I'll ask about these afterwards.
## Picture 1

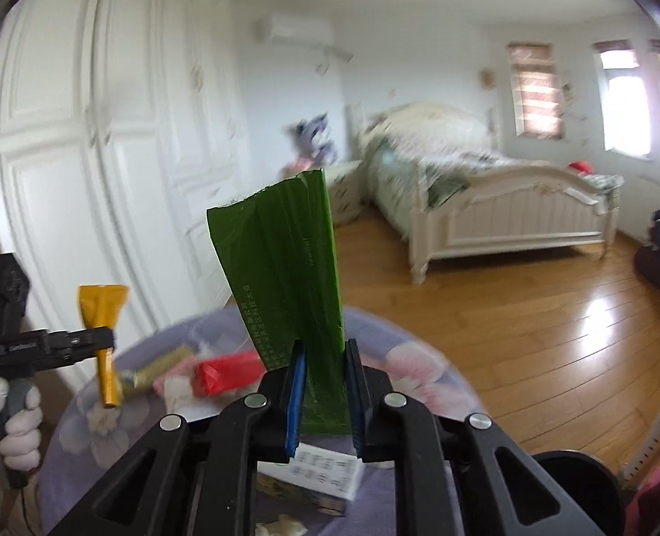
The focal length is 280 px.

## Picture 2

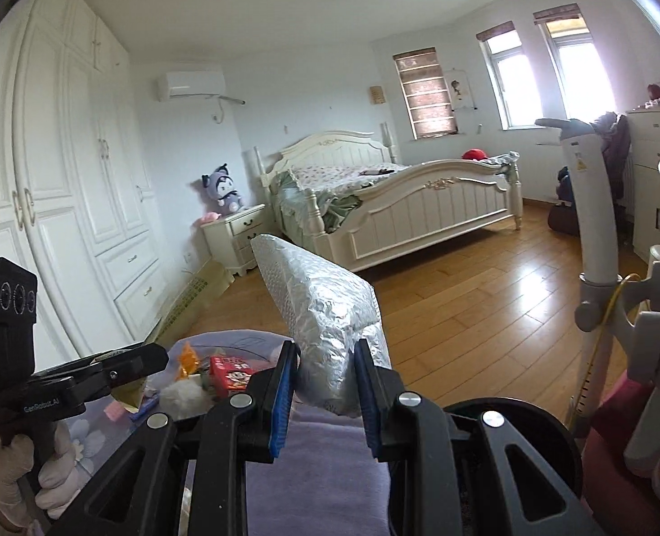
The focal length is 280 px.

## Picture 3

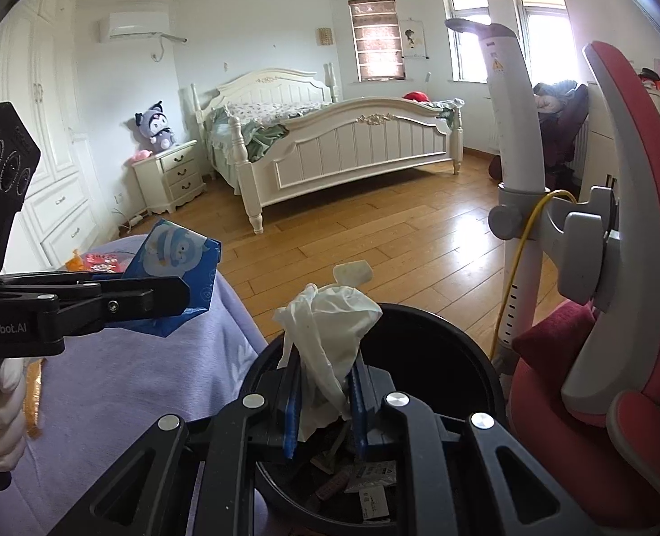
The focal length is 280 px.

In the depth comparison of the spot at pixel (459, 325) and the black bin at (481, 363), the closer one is the black bin at (481, 363).
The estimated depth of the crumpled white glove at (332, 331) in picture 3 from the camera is 0.1 meters.
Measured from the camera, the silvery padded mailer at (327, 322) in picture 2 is 0.1 meters away.
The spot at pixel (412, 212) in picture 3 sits 1.6 meters from the camera.
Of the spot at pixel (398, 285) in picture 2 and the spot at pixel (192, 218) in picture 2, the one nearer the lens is the spot at pixel (398, 285) in picture 2.
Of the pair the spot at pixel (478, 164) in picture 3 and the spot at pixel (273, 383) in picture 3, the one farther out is the spot at pixel (478, 164) in picture 3.
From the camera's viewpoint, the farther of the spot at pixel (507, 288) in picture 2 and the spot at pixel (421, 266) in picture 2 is the spot at pixel (421, 266) in picture 2.
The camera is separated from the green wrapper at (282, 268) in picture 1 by 0.1 meters.
